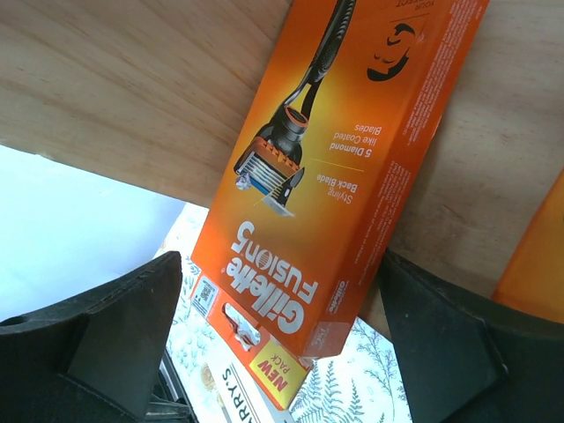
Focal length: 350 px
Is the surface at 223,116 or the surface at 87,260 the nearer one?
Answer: The surface at 223,116
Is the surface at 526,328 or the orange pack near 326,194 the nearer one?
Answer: The surface at 526,328
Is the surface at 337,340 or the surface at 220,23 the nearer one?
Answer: The surface at 337,340
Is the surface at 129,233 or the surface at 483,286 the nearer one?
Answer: The surface at 483,286
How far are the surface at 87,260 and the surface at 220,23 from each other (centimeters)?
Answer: Approximately 58.7 cm
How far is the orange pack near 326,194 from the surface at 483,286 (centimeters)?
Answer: Approximately 6.8 cm
